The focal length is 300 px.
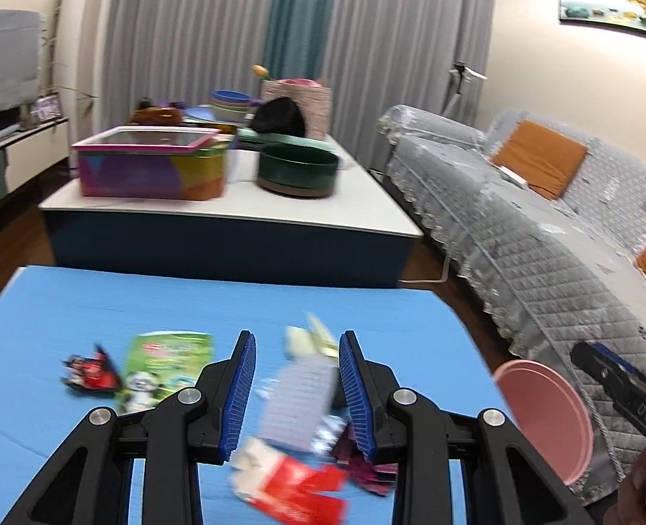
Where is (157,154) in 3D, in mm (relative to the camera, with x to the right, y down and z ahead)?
(-217, -144, 343)

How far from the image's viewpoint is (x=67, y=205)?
1.054 ft

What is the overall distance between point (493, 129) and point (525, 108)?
30.6 centimetres

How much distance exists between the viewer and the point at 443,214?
3.954ft

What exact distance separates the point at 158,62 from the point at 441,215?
205.5 cm

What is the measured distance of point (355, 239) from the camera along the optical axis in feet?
1.393

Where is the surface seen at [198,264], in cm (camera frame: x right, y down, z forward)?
(-17.4, 0.2, 40.4)

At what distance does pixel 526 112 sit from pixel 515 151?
38.5 centimetres

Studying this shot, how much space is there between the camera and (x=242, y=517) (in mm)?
173

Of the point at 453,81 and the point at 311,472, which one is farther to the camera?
the point at 453,81

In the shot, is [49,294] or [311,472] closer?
[311,472]

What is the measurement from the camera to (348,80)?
6.221ft

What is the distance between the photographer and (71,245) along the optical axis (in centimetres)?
34.8

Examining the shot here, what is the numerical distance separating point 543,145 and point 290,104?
135.8 centimetres

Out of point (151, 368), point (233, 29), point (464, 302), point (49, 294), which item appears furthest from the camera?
point (233, 29)

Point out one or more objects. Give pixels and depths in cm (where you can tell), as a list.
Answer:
- blue table (27,317)
- low white table (230,208): 39.4 cm
- colourful box (150,168): 35.2 cm
- cream paper scrap (306,341): 32.4 cm
- maroon patterned wrapper (366,465)
- dark green bowl (299,171): 44.1 cm

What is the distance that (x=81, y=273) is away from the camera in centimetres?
35.3

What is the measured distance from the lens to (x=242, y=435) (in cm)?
24.0
